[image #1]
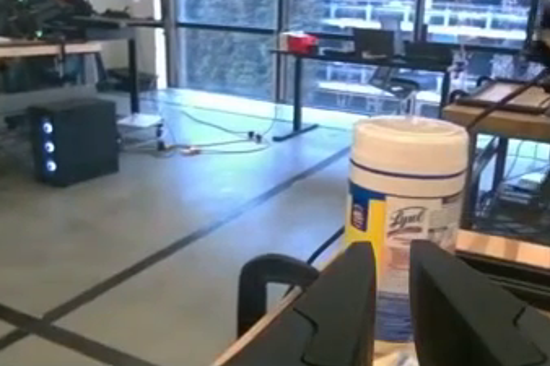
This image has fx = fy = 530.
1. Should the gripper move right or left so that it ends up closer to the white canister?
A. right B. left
A.
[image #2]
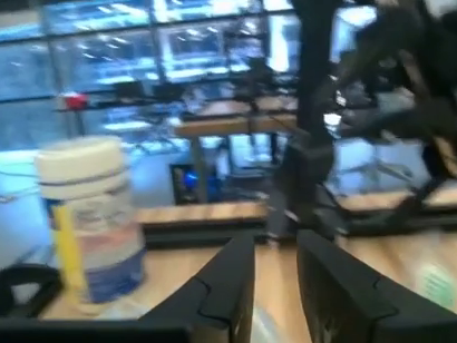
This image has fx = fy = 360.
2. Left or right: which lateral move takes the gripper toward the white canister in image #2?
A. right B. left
B.
